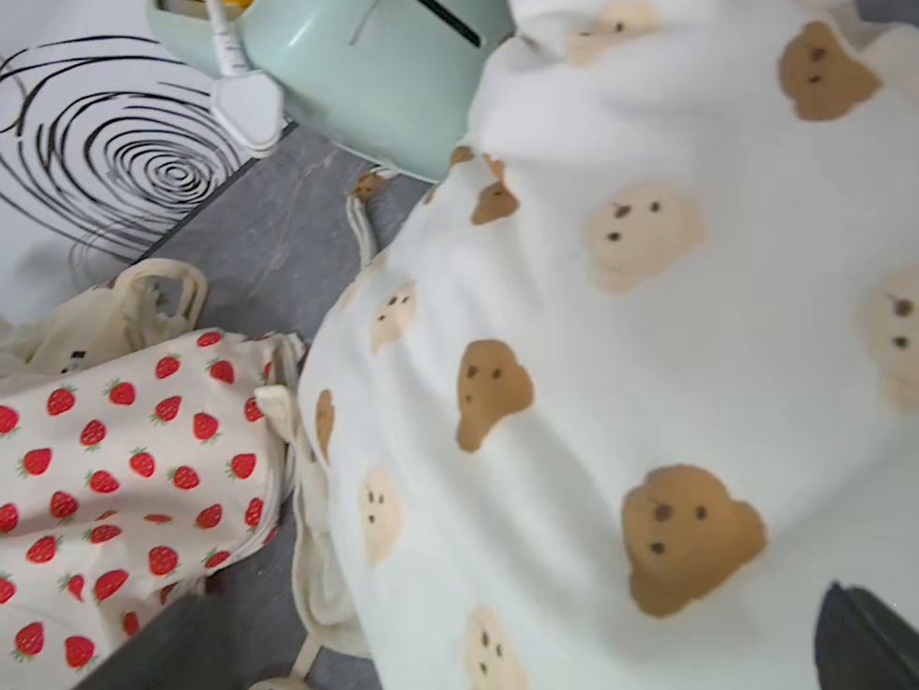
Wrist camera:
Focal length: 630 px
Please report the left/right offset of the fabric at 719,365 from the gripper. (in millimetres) 54 millimetres to the right
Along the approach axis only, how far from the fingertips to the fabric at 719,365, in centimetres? 8.6 centimetres
